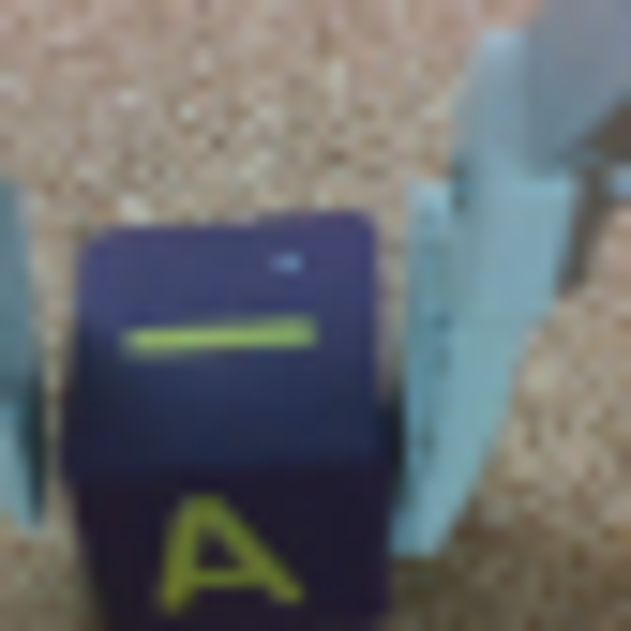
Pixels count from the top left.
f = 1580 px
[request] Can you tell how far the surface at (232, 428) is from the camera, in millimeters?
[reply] Approximately 177 millimeters.
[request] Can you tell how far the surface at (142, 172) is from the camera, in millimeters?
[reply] Approximately 239 millimeters.
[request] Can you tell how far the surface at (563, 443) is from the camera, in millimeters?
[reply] Approximately 209 millimeters.
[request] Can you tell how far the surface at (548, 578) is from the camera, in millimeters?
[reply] Approximately 197 millimeters.
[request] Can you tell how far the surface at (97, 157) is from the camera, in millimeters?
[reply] Approximately 241 millimeters.
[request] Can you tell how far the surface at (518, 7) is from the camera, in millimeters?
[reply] Approximately 258 millimeters.
